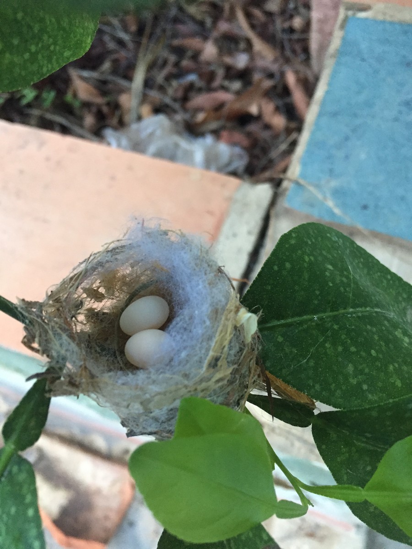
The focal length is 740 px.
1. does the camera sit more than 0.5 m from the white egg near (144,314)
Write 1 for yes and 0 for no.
0
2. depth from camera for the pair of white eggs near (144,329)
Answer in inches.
approximately 8.0 in
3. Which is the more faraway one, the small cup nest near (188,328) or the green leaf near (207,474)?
the small cup nest
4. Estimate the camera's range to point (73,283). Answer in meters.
approximately 0.192 m
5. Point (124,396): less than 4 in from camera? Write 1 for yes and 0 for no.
0
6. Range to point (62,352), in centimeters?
approximately 17.4 cm
